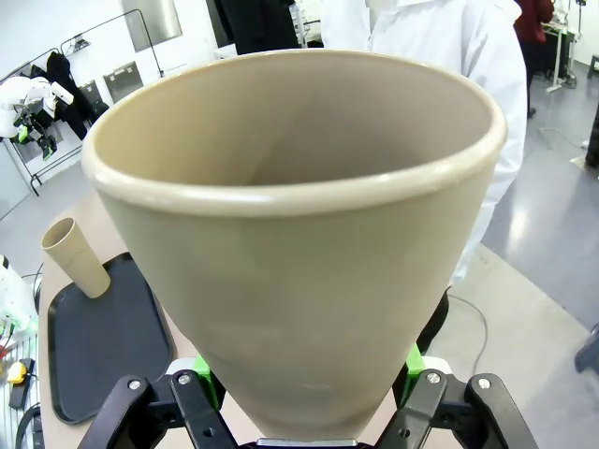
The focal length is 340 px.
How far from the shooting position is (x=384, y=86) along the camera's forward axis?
0.308 ft

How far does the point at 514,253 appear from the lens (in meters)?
1.599

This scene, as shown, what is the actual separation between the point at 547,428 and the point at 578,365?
13.08 inches

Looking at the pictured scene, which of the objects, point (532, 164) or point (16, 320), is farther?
point (532, 164)

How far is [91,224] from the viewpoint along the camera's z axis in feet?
2.653

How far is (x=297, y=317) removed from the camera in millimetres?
61

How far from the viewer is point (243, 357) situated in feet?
0.239

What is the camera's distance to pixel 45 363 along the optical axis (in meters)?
0.494

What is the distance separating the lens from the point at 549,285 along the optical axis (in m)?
1.403

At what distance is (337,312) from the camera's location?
61mm

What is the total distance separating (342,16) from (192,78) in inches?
21.29

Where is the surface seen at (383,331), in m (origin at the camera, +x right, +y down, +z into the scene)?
(0.017, 0.020, 0.069)

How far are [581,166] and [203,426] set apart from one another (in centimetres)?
306.6

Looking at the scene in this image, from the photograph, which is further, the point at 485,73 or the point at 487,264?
the point at 487,264

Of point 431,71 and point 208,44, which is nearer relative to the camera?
point 431,71

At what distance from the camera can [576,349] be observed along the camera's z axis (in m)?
1.123

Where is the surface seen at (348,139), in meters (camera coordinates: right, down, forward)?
(0.016, -0.033, 0.110)

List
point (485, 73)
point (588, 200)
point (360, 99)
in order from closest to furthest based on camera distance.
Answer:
1. point (360, 99)
2. point (485, 73)
3. point (588, 200)

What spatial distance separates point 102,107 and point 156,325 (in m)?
3.751

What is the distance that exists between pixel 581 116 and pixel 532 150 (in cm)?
134.3

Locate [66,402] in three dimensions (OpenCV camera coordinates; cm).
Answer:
(-39.8, 28.0, 42.8)

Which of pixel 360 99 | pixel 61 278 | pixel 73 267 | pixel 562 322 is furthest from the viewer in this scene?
pixel 562 322

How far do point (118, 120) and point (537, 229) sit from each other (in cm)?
216.3
